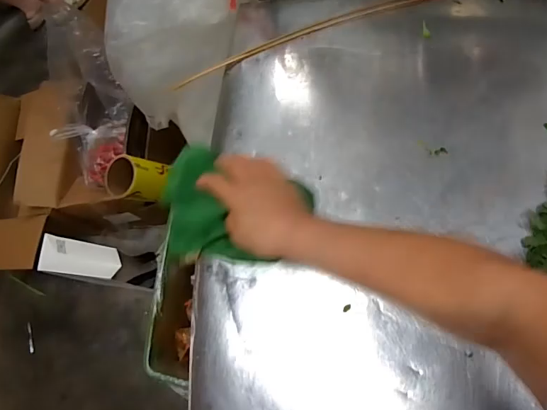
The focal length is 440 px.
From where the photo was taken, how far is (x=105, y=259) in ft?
3.332

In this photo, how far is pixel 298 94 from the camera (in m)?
0.503

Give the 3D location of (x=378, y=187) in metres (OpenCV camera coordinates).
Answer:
(0.109, -0.020, 0.448)

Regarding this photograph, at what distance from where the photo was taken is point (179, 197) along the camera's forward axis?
0.495 metres

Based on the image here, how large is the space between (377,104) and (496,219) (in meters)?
0.182

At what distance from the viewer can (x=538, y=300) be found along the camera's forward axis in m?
0.205

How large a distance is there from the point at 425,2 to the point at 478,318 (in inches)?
17.34

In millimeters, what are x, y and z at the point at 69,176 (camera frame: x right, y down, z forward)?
(-619, -103, 1219)

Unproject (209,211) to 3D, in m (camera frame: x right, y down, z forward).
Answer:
(-0.070, 0.007, 0.476)

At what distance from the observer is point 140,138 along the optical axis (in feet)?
3.268

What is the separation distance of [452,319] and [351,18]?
418 mm

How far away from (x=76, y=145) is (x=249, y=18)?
840mm

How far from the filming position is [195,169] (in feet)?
1.630

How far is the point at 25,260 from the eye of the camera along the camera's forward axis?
1.226 metres

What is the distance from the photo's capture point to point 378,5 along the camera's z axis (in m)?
0.525

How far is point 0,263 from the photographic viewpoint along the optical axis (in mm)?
1280
